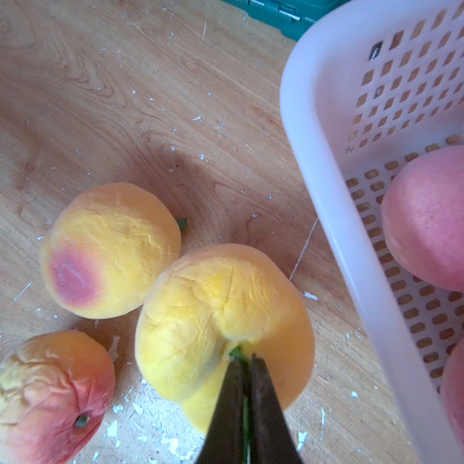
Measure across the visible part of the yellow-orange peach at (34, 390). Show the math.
Actual span: about 6.8 cm
Edge pixels: (2, 362), (89, 438)
Span in the image = sqrt((89 - 2)^2 + (438 - 362)^2) = 116 px
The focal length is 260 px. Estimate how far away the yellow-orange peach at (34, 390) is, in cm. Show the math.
Depth = focal length * actual span / span in the image = 260 * 6.8 / 116 = 15.2 cm
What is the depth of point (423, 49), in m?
0.135
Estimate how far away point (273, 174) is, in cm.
21.1
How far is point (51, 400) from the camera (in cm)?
14.4
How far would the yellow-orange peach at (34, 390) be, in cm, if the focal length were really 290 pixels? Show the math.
Depth = focal length * actual span / span in the image = 290 * 6.8 / 116 = 17.0 cm
